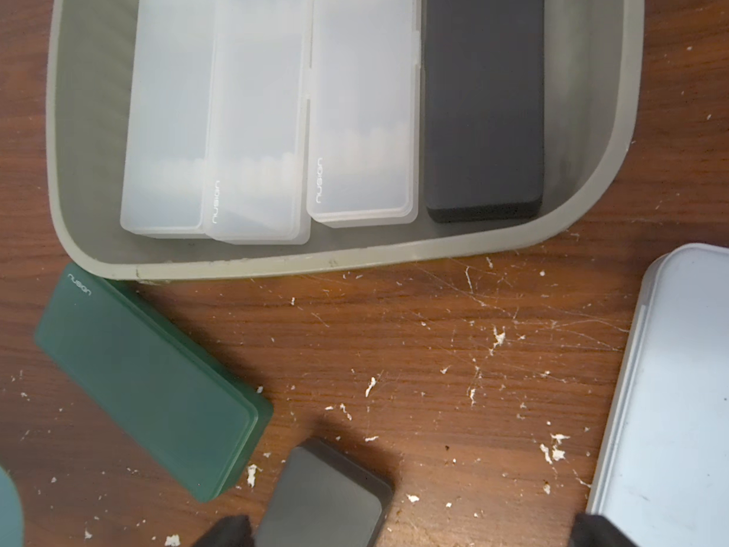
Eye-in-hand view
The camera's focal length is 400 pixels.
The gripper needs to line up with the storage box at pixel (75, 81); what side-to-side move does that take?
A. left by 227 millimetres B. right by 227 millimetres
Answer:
A
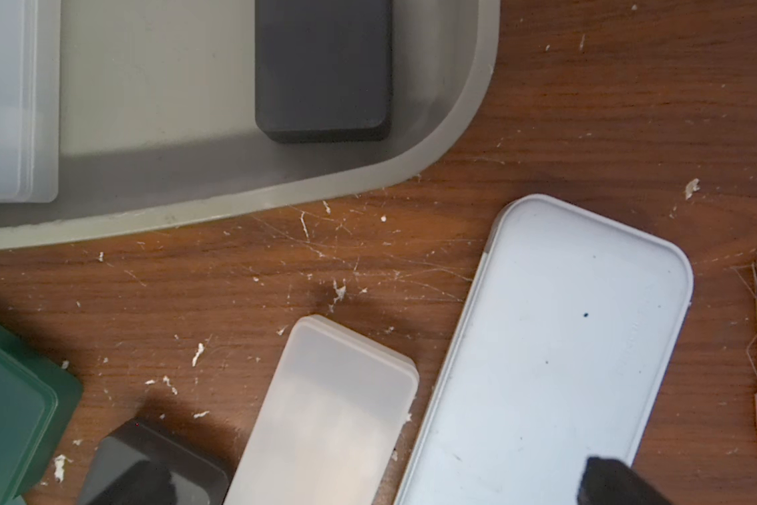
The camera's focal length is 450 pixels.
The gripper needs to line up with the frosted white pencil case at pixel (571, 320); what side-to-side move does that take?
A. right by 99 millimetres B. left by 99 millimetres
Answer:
A
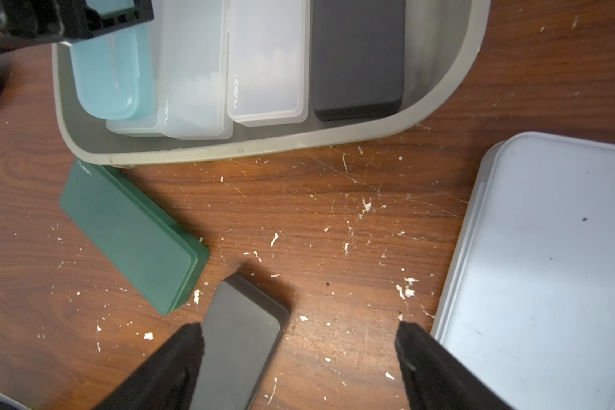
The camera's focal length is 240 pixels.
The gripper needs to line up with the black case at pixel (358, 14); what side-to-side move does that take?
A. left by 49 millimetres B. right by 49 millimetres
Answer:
B
